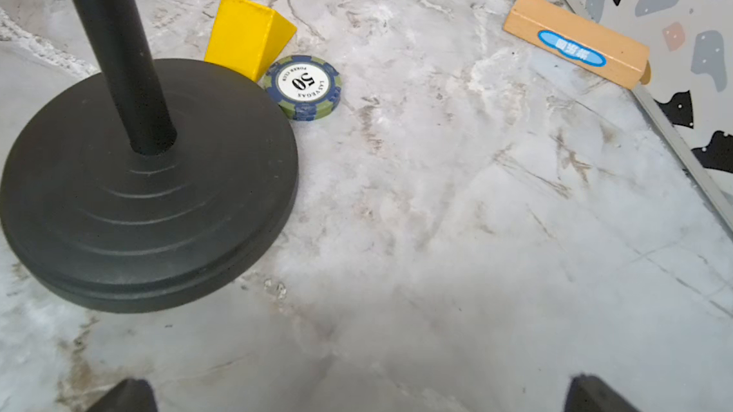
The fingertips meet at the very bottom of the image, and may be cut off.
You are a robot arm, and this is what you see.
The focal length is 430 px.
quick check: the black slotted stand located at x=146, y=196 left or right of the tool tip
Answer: It's left for the black slotted stand located at x=146, y=196.
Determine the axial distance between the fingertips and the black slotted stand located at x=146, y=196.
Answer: About 7.4cm.
